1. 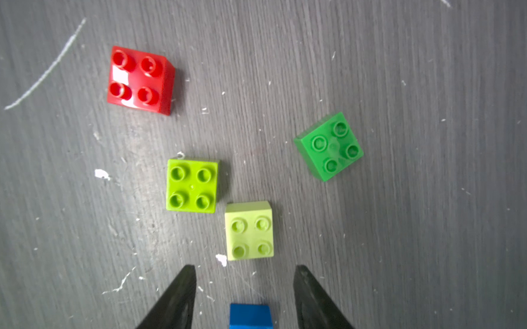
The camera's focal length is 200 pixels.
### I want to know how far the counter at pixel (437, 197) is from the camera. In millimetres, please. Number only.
165

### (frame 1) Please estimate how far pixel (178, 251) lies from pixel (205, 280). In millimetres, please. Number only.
30

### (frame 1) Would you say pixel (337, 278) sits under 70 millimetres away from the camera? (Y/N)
N

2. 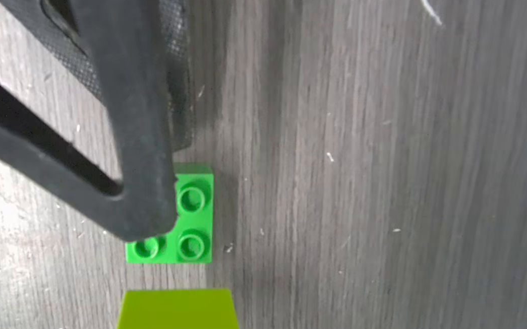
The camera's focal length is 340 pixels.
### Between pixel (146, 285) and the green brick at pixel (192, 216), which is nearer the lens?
green brick at pixel (192, 216)

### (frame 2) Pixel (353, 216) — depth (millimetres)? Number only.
151

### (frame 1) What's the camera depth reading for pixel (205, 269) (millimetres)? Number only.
152

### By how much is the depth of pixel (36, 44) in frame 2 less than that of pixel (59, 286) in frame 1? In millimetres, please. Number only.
29

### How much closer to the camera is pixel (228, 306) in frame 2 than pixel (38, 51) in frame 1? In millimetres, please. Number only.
29

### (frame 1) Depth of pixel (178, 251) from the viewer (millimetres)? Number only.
148

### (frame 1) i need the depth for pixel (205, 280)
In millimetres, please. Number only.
153

